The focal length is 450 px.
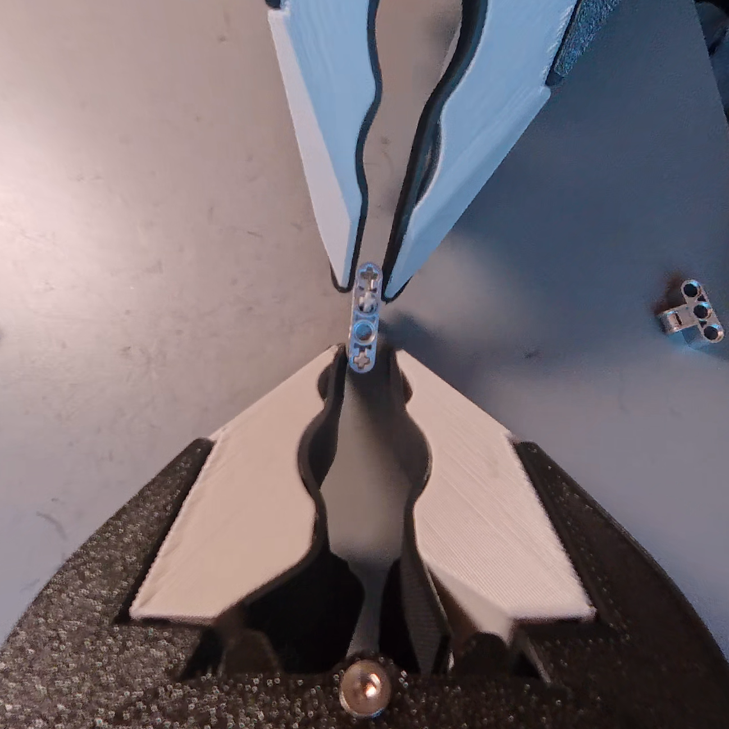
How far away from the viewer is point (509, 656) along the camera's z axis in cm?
5.7

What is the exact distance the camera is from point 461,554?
0.070 m

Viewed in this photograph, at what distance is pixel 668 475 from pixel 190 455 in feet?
0.488

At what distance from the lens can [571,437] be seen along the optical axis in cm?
15.0

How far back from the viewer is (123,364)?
0.160 metres

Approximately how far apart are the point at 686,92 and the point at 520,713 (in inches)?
8.94

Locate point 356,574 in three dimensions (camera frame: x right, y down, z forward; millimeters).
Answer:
(-3, 69, 140)

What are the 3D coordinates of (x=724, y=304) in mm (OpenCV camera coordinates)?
(129, -20, 162)

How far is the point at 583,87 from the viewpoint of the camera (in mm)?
186

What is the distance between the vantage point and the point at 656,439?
0.149 m

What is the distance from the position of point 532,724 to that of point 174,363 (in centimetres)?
14.7

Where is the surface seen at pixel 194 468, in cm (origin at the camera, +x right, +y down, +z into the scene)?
(-3.3, 2.1, 8.8)

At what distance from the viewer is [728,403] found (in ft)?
0.499

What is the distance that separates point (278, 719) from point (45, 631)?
0.036 m

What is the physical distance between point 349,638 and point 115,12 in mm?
255

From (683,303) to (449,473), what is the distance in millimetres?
125

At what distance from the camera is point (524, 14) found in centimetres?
10.2

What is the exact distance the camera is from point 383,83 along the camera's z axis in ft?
0.619
